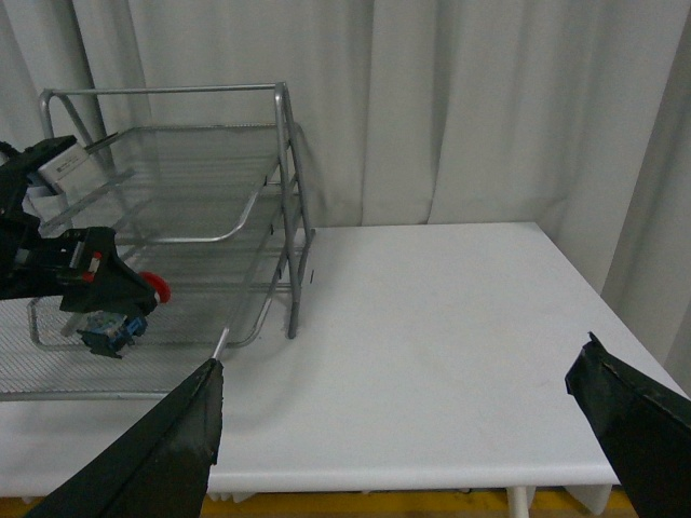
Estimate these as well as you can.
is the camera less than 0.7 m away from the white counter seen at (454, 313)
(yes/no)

yes

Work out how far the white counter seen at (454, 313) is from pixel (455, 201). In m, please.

Approximately 0.245 m.

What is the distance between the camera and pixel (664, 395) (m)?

0.078 m from the camera.

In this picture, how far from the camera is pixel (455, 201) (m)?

Looks like 0.713 m.

